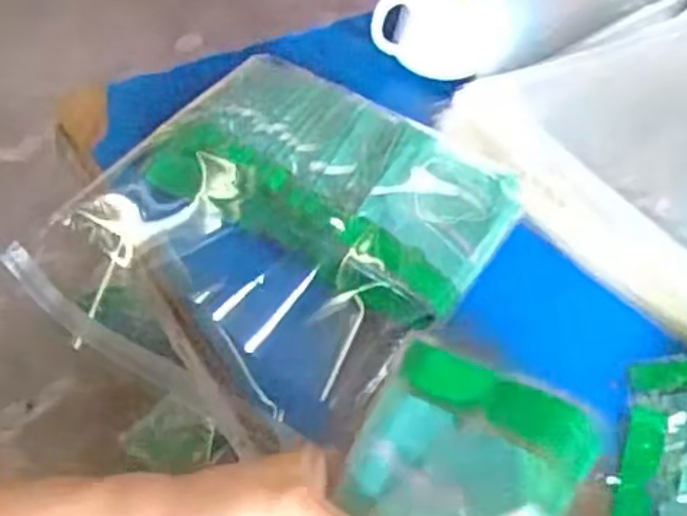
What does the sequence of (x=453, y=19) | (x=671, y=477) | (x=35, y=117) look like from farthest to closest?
1. (x=35, y=117)
2. (x=453, y=19)
3. (x=671, y=477)

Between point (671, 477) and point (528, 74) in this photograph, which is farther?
point (528, 74)

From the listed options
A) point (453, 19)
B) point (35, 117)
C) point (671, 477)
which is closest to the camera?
point (671, 477)

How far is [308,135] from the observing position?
64.0 cm

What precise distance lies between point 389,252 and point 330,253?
4.2 cm

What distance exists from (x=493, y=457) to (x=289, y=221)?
273 millimetres

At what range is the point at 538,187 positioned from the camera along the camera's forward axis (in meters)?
0.677

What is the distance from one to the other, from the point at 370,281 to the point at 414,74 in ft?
0.999

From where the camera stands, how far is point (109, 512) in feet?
1.342

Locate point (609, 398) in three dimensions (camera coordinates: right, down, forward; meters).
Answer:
(0.178, 0.096, 0.567)

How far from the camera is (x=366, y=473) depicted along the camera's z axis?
0.416m

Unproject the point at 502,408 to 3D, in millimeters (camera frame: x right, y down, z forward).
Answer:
(73, 70, 383)

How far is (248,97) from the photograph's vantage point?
2.222 feet

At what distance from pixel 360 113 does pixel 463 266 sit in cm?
15.3

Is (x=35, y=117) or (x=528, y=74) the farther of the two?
(x=35, y=117)

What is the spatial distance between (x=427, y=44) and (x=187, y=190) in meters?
0.287

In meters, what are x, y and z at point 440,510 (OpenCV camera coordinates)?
(0.044, 0.118, 0.379)

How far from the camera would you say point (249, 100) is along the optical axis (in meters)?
0.674

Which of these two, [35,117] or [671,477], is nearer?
[671,477]

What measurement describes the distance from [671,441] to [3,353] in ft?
4.007

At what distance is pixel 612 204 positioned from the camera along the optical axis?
2.224ft

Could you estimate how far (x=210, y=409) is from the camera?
0.533 metres

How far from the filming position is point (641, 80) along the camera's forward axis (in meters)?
0.818
